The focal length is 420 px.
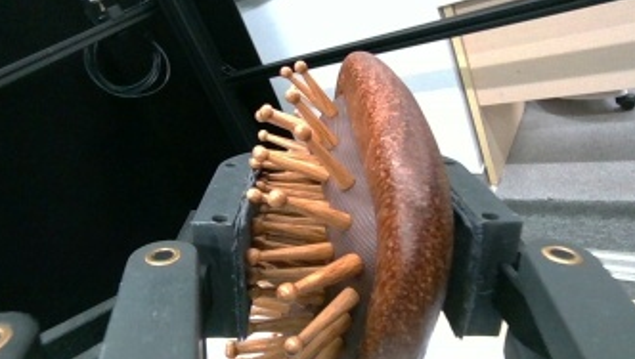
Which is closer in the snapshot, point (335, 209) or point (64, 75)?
point (335, 209)

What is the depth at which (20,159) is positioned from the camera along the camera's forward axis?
3.616 ft

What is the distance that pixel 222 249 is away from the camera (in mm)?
80

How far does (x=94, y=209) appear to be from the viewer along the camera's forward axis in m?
1.275

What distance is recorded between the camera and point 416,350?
0.243 feet

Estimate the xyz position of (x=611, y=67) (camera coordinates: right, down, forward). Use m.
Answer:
(0.789, -0.302, 1.132)

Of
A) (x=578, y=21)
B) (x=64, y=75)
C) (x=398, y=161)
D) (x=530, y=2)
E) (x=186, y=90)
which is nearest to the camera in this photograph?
(x=398, y=161)

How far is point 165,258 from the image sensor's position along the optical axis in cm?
7.4

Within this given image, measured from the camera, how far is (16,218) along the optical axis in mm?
1102

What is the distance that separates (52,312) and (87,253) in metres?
0.185

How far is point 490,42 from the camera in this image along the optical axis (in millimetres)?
1236

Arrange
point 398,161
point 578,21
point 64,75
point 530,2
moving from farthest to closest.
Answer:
1. point 64,75
2. point 578,21
3. point 530,2
4. point 398,161

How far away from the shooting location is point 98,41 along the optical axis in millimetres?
1191

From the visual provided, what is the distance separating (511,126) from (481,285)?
1.753 m

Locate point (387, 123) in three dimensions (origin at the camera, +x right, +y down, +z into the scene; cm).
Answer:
(1.4, -1.1, 8.4)

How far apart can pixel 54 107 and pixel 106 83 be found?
0.584 ft

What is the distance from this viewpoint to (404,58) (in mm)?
1365

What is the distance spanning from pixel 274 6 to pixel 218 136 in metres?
0.523

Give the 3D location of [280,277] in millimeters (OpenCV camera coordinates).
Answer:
(-8, 21, 89)

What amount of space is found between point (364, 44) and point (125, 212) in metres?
0.934

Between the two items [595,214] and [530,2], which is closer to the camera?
[530,2]

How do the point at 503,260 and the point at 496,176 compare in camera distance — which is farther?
the point at 496,176

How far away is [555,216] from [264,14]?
3.933 ft
